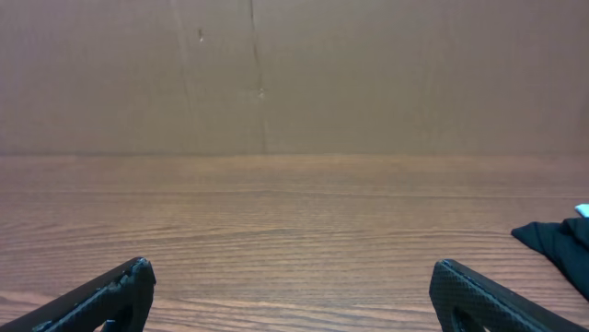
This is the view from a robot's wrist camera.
Q: How much larger is the depth of the brown cardboard wall located at (x=294, y=75) than that of the surface at (x=109, y=227)?
A: 6.4 centimeters B: 13.6 centimeters C: 29.0 centimeters D: 61.8 centimeters
A: B
Q: Tell me the distance from the viewpoint to the surface at (x=204, y=72).
A: 57.9 centimeters B: 33.8 centimeters
A: A
Q: camera distance: the surface at (x=507, y=214) less than the surface at (x=460, y=121)?
A: Yes B: No
A: A
Q: distance from the surface at (x=503, y=53) to the brown cardboard wall located at (x=294, y=75)?
A: 37.1 centimeters B: 4.3 centimeters C: 8.9 centimeters D: 18.1 centimeters
A: A
Q: Is the surface at (x=151, y=163) or is the surface at (x=503, y=53) the farther one from the camera?
A: the surface at (x=151, y=163) B: the surface at (x=503, y=53)
A: A
Q: Estimate how far from the lens the surface at (x=424, y=165) is.
A: 56.6 centimeters B: 84.1 centimeters C: 25.7 centimeters D: 38.1 centimeters
A: A
